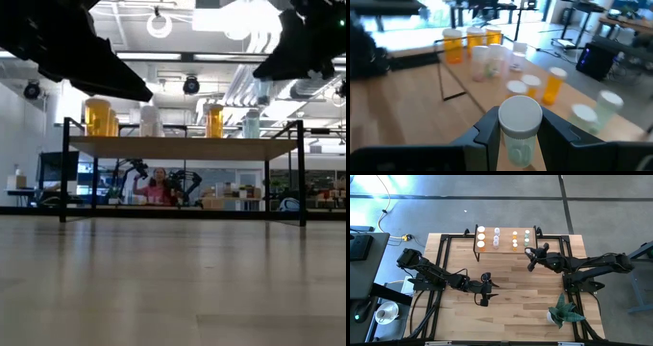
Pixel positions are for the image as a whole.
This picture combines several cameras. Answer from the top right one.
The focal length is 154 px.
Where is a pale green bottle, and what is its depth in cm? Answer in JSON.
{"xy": [519, 128], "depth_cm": 8.1}
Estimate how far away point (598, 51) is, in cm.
242.4
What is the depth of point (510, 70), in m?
0.344
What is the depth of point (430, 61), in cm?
60.6
